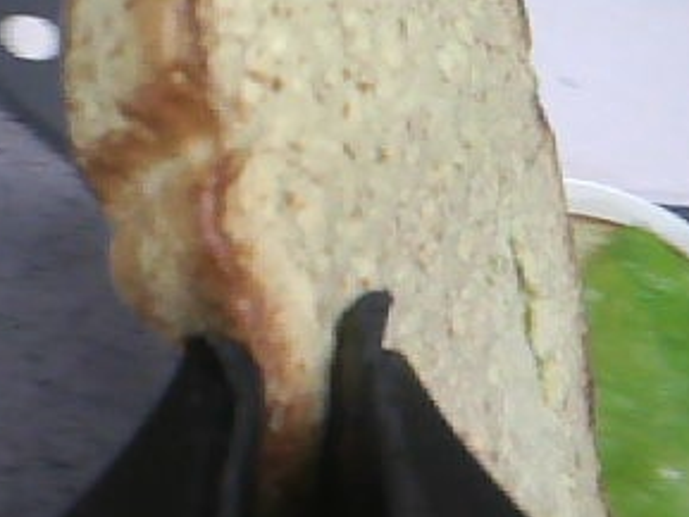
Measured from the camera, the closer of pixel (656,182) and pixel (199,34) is pixel (199,34).
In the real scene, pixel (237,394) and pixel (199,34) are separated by 3.6 cm, point to point.
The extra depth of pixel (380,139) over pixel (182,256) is 2.1 cm.
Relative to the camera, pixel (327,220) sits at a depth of 12.8 cm.
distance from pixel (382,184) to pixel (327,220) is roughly 1.3 cm
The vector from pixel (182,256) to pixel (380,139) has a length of 3.3 cm.
